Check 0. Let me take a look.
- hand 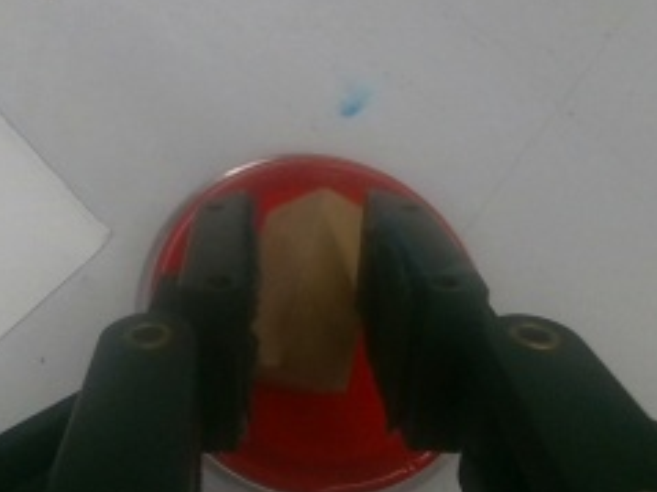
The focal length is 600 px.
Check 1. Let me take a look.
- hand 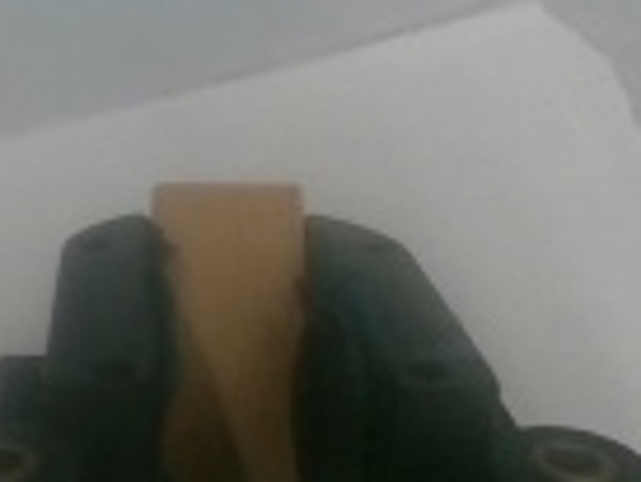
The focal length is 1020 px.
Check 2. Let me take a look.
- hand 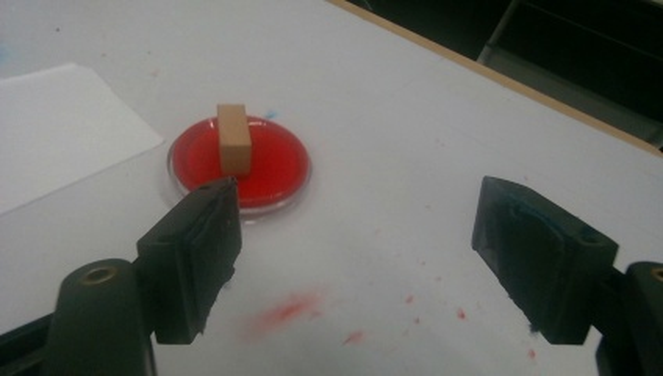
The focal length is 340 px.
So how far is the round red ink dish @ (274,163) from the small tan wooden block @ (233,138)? Straight line: 0.036 meters.
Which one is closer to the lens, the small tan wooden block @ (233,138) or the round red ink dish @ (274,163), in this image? The small tan wooden block is the nearer one.
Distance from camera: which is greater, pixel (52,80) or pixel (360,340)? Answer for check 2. Pixel (52,80) sits farther back.
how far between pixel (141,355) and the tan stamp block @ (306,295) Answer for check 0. They're about 0.038 meters apart.
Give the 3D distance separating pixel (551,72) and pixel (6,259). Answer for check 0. Best guess: 0.167 meters.
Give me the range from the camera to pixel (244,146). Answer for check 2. Maybe 0.167 meters.
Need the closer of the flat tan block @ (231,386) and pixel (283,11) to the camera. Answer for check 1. The flat tan block @ (231,386) is in front.
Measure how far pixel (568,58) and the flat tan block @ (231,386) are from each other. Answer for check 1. They're about 0.099 meters apart.
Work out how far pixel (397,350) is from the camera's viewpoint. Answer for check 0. I'd say 0.084 meters.
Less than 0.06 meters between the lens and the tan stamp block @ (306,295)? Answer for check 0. nope
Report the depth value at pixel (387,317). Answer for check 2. 0.162 meters, roughly.
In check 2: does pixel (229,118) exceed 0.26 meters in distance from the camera nope
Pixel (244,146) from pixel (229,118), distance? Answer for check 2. I get 0.023 meters.
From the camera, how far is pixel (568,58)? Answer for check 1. Roughly 0.174 meters from the viewpoint.
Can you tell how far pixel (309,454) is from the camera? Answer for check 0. Depth: 0.123 meters.
